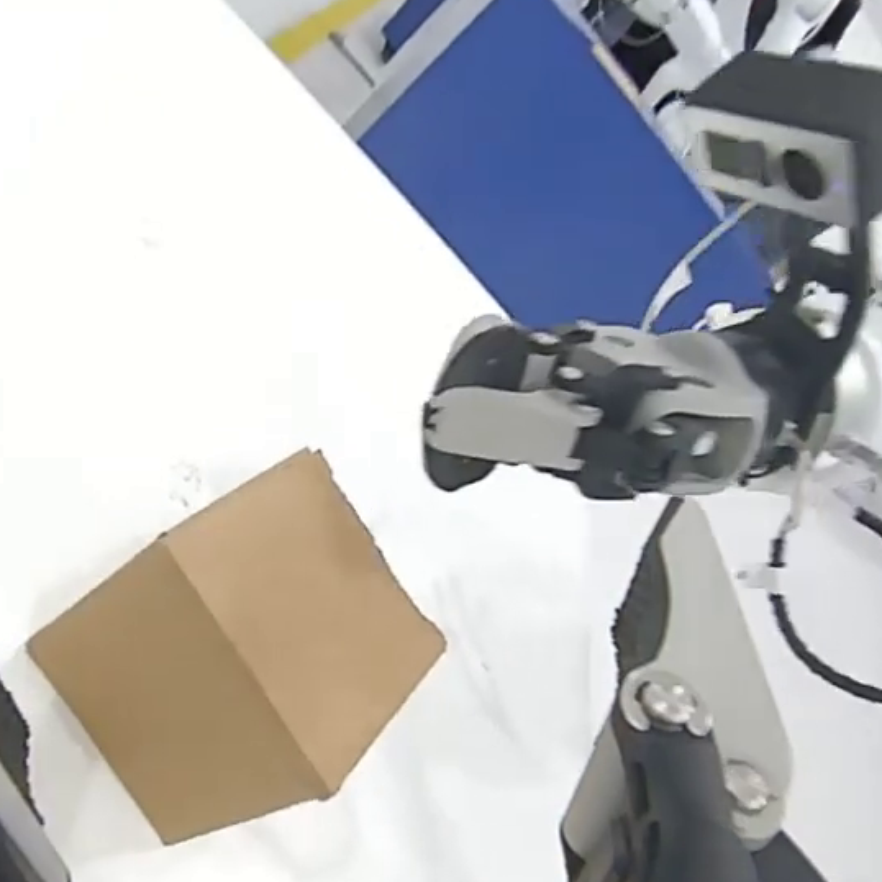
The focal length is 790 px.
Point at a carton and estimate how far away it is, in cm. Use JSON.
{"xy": [240, 664], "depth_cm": 20.5}
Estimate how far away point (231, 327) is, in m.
0.399
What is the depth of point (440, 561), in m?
0.434
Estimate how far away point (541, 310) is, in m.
1.270
